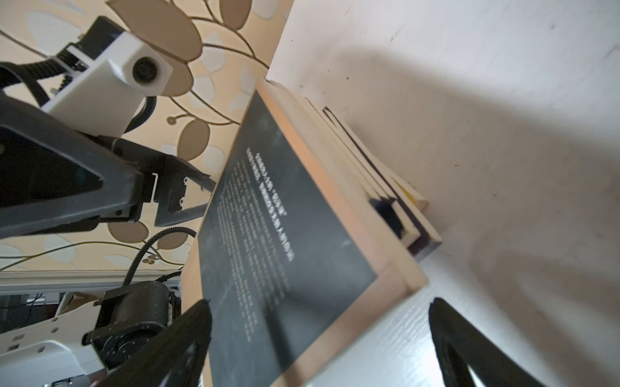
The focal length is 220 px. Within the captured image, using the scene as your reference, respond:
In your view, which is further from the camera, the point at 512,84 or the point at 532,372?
the point at 512,84

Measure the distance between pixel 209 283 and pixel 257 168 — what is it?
91 millimetres

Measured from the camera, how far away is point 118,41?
0.505ft

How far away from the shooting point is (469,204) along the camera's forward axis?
121 mm

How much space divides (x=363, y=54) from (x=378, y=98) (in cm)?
5.6

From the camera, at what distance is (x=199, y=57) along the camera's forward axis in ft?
1.45

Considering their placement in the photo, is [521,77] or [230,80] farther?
[230,80]

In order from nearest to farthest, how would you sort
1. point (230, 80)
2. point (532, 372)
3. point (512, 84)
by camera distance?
point (532, 372), point (512, 84), point (230, 80)

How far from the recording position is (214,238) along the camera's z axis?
0.16 meters

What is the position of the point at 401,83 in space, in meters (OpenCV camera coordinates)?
(0.067, -0.077, 0.169)

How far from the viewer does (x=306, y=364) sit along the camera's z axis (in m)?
0.08

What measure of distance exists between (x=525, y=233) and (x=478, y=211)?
2.1cm

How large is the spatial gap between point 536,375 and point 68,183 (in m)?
0.26

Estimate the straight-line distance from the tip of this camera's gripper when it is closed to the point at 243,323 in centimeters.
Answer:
4.7

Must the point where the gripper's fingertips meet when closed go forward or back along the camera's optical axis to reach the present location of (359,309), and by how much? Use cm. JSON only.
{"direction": "back", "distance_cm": 2.8}

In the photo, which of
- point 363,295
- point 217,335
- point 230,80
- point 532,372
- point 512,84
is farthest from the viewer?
point 230,80

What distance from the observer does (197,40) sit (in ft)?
1.41

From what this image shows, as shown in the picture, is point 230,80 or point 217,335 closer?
point 217,335

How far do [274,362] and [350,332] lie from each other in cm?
4.8

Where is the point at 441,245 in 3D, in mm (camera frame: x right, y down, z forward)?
(74, 31, 128)

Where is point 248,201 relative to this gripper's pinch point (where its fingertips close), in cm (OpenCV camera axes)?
(-4.1, -4.4, 3.6)

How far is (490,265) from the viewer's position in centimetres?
10.9

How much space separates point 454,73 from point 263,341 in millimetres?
181

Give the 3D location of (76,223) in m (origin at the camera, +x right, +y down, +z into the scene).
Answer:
(-0.148, 0.019, 0.134)

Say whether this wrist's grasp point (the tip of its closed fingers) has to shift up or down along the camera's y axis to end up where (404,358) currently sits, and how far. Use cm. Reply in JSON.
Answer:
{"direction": "down", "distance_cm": 4.6}

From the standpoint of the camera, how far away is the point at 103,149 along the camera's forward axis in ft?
0.37

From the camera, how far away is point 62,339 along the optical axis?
254 millimetres
